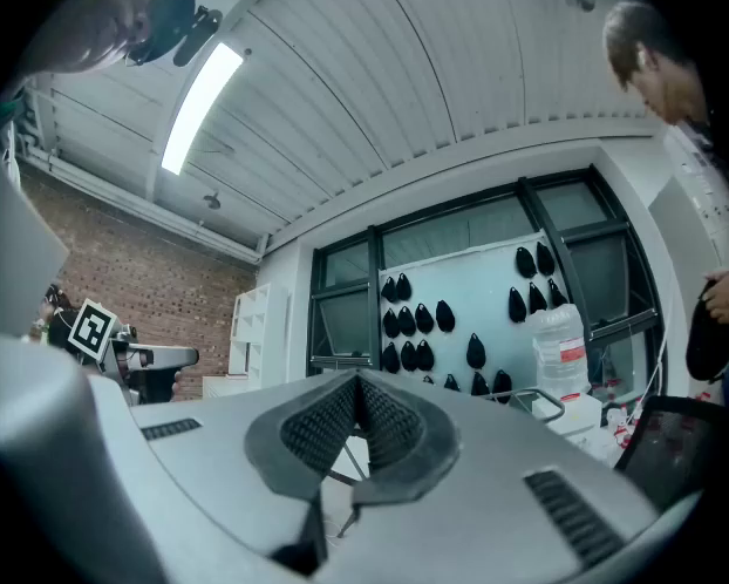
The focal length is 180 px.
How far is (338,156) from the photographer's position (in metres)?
1.445

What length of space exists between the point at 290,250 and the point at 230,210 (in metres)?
1.031

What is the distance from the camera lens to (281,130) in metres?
1.114

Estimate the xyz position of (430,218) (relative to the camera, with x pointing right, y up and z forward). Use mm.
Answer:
(742, 811, 1823)

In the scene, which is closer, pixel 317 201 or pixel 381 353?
pixel 381 353

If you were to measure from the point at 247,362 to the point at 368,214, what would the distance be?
2.652 metres

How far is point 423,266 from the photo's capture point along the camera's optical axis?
5.544 ft

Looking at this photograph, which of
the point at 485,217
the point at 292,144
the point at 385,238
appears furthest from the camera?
the point at 385,238

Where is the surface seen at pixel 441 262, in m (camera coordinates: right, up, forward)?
(0.732, 0.281, 1.603)

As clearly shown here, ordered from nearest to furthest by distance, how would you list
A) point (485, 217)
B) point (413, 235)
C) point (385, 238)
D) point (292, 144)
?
1. point (292, 144)
2. point (485, 217)
3. point (413, 235)
4. point (385, 238)

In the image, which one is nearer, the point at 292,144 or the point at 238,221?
the point at 292,144

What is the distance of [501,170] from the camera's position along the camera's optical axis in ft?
3.907

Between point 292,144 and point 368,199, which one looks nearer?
point 292,144

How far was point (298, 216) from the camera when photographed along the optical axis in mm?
2236

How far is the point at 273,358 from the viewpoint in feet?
5.549

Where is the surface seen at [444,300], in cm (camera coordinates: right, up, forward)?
(71.6, -8.2, 151.0)

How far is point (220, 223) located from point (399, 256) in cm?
266.1

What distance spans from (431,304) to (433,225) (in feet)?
2.912

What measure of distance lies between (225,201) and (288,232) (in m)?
0.976

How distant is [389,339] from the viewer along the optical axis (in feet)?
5.554

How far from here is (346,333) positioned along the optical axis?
213.8 centimetres

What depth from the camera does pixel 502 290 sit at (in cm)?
126.2

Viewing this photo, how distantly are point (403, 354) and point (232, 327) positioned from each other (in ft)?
7.588
